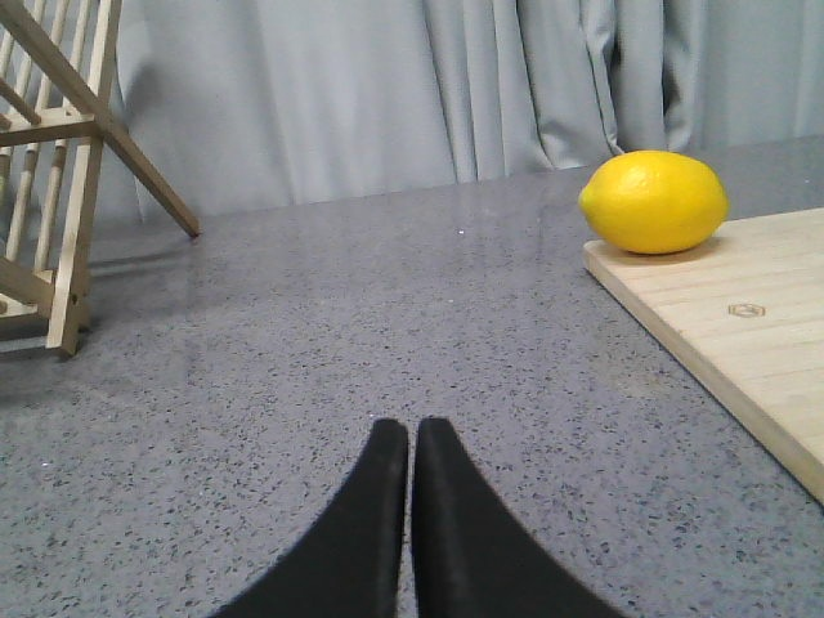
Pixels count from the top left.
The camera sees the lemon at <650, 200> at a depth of 37.1 centimeters.
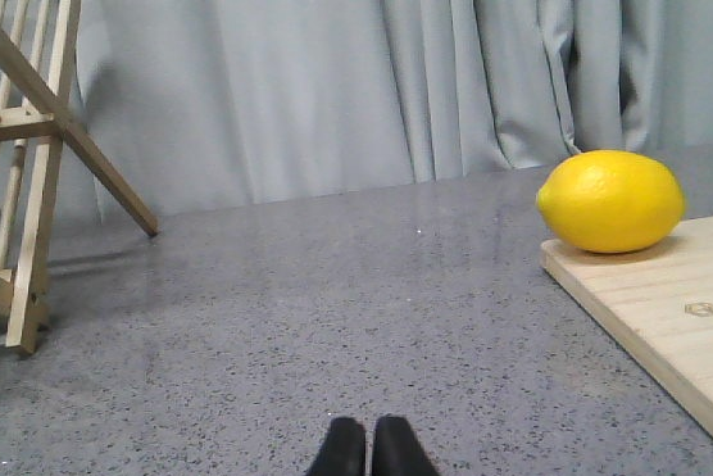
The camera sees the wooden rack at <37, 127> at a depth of 48.0 centimeters.
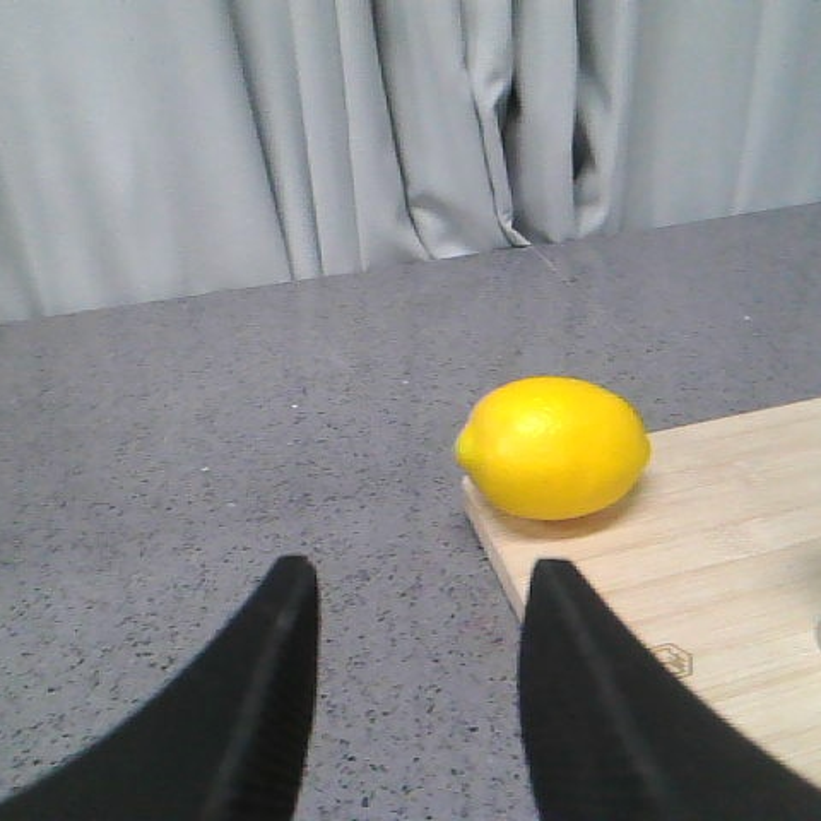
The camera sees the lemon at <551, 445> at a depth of 34.9 centimeters.
